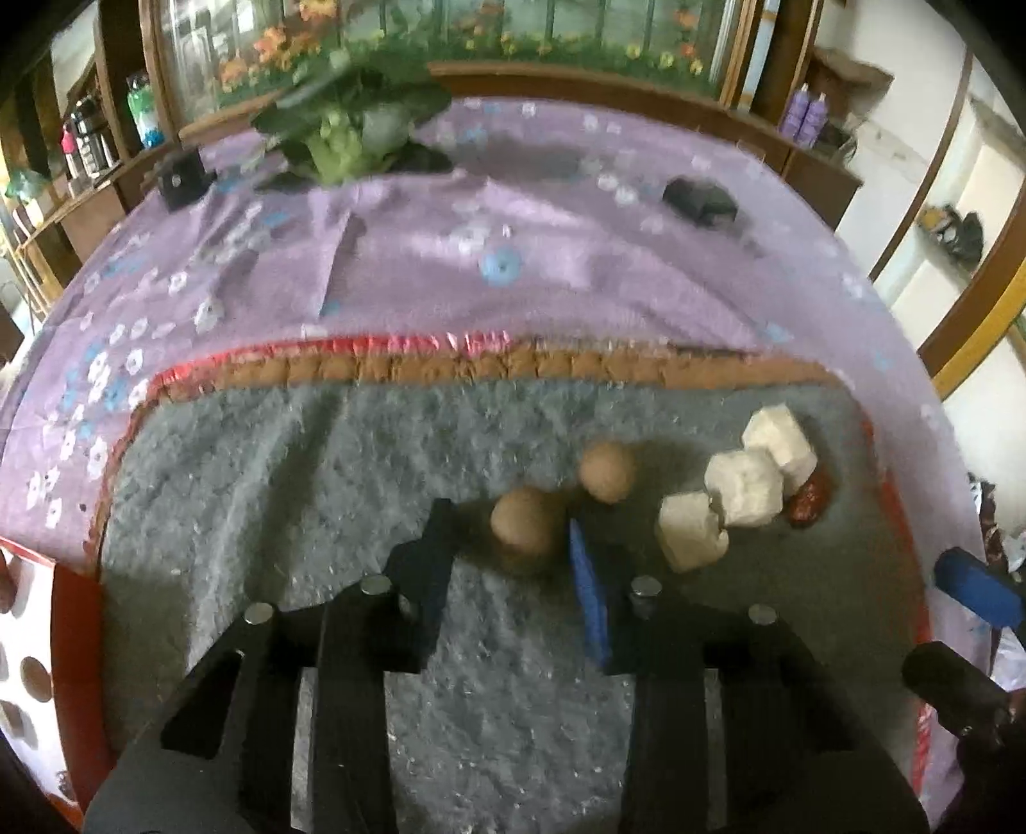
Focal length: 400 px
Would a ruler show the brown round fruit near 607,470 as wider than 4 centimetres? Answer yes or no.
no
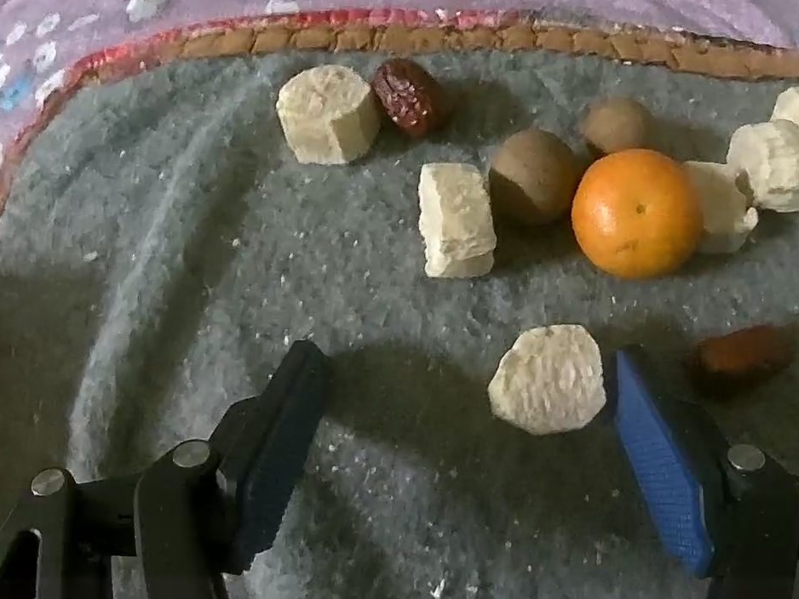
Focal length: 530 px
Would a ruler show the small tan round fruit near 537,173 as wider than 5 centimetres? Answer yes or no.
no
